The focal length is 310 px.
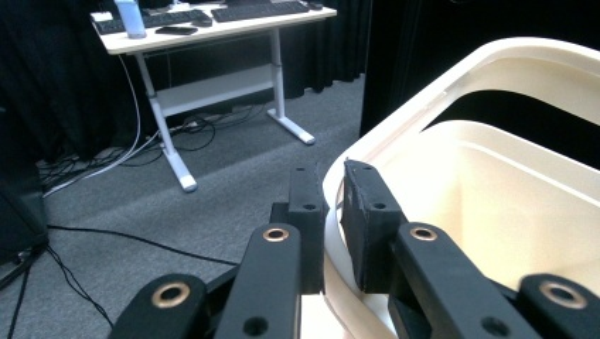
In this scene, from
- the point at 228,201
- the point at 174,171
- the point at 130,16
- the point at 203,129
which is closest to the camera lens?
the point at 130,16

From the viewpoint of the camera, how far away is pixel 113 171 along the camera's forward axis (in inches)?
66.54

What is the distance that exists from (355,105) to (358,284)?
2283 millimetres

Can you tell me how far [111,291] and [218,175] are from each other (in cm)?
72.0

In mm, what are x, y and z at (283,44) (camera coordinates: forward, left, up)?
(2082, 117, 858)

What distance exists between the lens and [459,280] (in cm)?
5.6

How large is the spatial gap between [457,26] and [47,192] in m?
2.073

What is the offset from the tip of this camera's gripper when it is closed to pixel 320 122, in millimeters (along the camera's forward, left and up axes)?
(1977, -124, 337)

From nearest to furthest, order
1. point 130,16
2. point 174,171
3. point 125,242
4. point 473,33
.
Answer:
1. point 130,16
2. point 473,33
3. point 125,242
4. point 174,171

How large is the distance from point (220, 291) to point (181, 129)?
2.097 m

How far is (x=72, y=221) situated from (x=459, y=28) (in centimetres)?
188.0

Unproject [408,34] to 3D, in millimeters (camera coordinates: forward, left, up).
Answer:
(1336, -469, 596)

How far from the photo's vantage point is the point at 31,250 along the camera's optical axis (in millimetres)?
1235

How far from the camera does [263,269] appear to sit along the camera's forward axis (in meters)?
0.060

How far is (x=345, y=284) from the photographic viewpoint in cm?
8.6

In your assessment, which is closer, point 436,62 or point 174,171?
point 436,62

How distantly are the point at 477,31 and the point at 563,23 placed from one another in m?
0.278

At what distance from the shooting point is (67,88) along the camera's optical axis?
152.9 cm

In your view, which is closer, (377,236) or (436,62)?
(377,236)

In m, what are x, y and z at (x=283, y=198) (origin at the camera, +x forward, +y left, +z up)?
(1.516, 0.084, -0.137)

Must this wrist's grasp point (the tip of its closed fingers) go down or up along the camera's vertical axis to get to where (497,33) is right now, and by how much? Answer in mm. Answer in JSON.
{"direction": "up", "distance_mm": 506}

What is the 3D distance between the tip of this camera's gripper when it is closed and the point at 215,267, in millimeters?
1220

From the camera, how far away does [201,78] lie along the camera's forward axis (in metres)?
1.856

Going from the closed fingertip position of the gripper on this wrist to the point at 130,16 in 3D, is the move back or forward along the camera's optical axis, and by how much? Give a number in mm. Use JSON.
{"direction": "forward", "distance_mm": 973}

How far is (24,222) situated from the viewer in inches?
45.41

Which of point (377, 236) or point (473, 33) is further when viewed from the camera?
point (473, 33)

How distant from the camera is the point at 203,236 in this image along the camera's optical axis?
1337 millimetres
